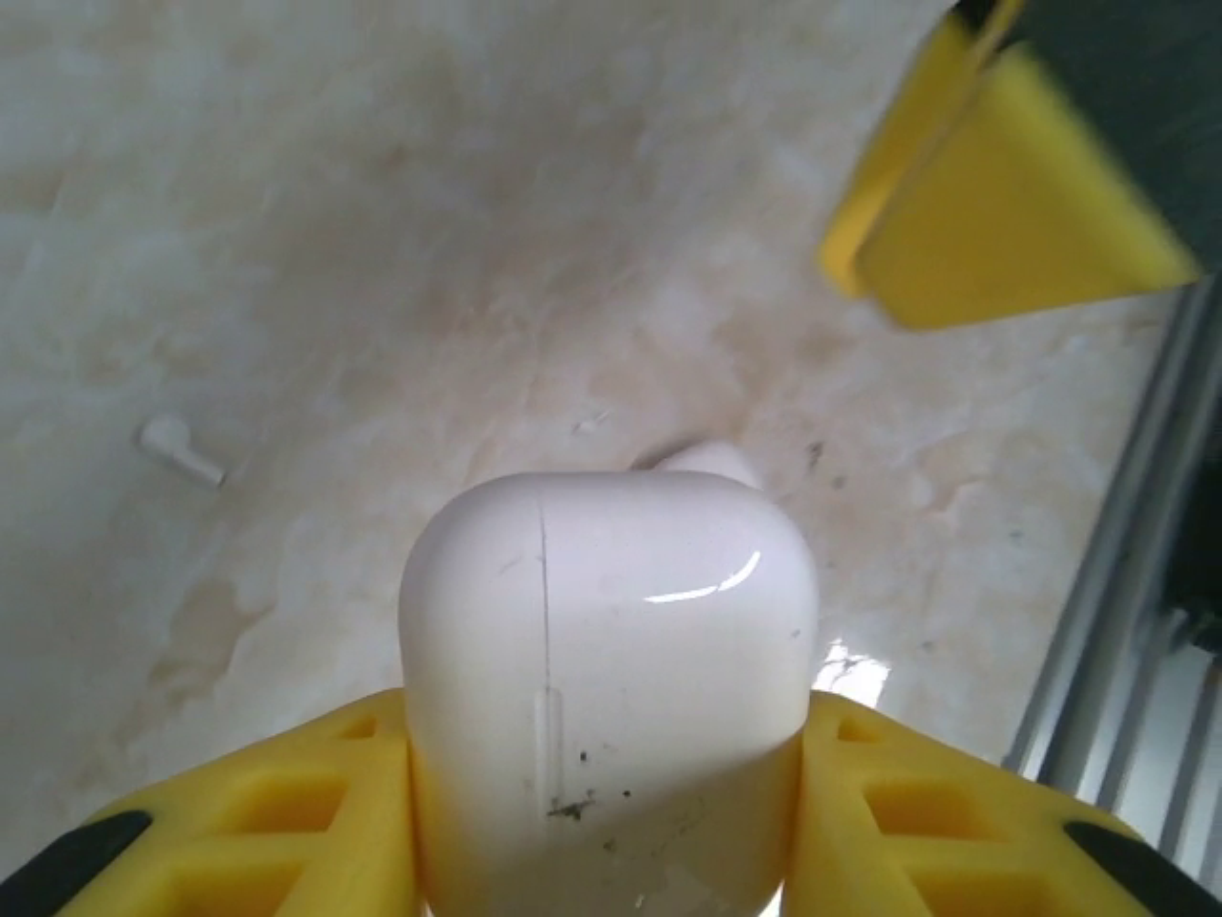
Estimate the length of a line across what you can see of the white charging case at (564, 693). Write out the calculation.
Physical size ≈ 4.0 cm
Edges: (407, 693), (808, 693)
Size in pixels = 808 − 407 = 401 px
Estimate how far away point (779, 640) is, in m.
0.072
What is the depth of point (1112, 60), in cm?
8.3
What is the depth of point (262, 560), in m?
0.269
